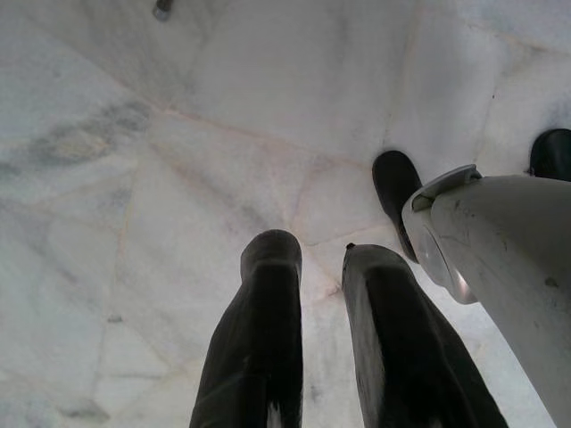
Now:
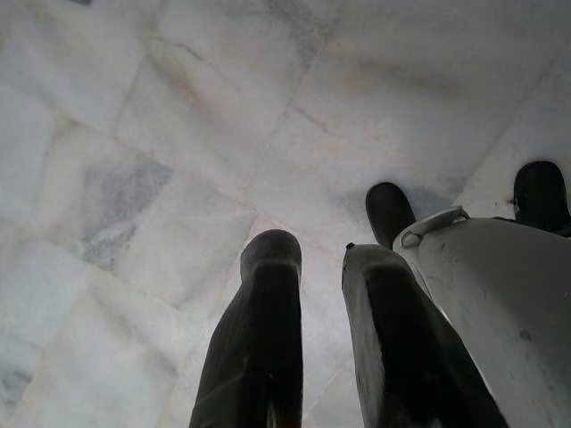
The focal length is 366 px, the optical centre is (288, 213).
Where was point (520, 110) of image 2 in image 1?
out of view
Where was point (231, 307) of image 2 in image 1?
on the gripper
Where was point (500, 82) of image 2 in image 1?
out of view
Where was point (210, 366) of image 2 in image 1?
on the gripper
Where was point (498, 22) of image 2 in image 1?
out of view
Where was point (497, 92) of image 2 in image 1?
out of view
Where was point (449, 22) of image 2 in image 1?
out of view
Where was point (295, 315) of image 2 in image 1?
on the gripper
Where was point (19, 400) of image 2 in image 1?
out of view
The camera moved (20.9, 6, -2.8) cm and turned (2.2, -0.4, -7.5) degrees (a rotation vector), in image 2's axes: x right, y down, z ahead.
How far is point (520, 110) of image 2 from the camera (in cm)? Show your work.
Match in image 1: out of view, so can't triangulate
Estimated depth ≈ 57.1 cm
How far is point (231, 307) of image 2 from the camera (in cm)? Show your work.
Match in image 1: it moves with the camera, so can't triangulate
Estimated depth ≈ 7.5 cm
